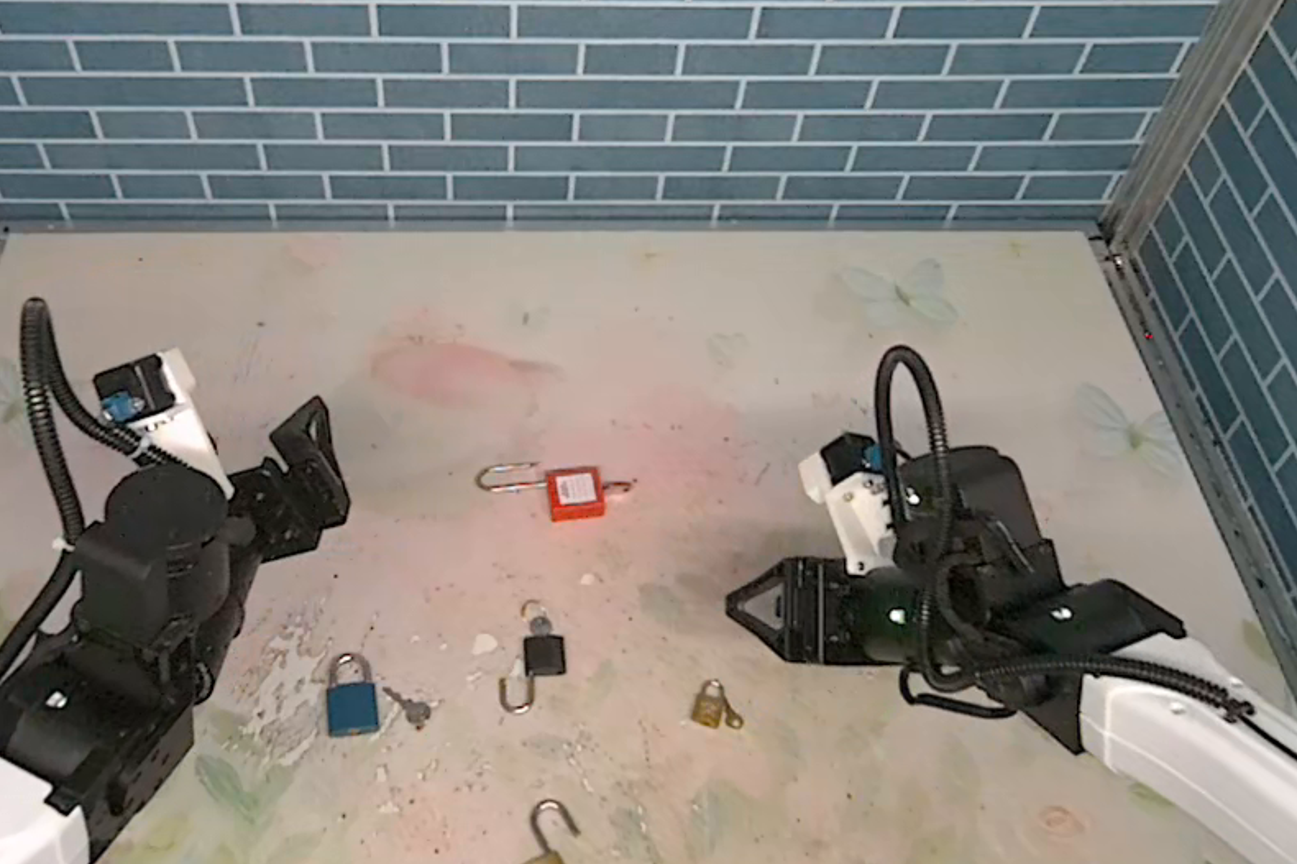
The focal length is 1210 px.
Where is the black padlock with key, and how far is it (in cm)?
(544, 651), 94.3 cm
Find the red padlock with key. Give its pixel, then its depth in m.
(573, 496), 1.014 m
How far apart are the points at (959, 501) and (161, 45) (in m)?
0.799
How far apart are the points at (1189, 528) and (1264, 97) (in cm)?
38.6
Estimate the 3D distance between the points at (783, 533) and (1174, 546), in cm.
33.0
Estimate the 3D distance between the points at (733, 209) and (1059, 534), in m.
0.451
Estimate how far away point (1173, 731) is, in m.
0.547
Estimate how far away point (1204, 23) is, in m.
1.092
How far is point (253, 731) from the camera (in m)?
0.899
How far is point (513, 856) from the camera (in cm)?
84.5
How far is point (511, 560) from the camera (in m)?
1.003
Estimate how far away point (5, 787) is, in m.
0.530
